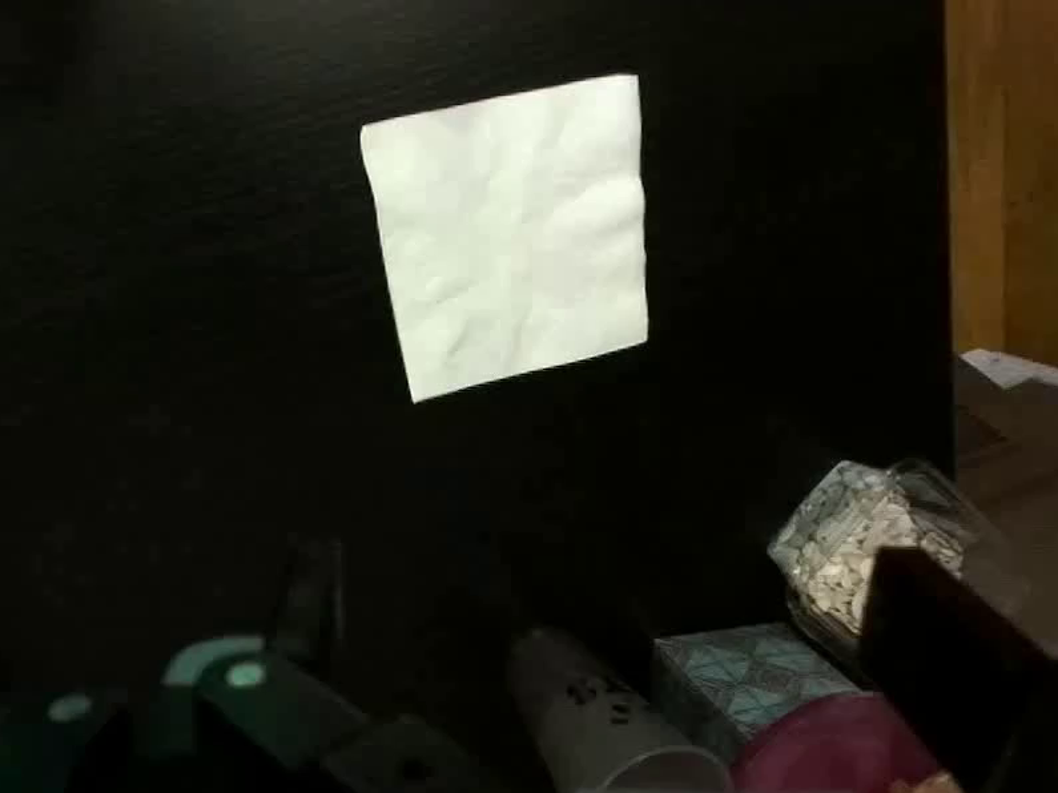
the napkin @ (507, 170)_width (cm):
16.7
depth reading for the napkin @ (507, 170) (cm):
57.9
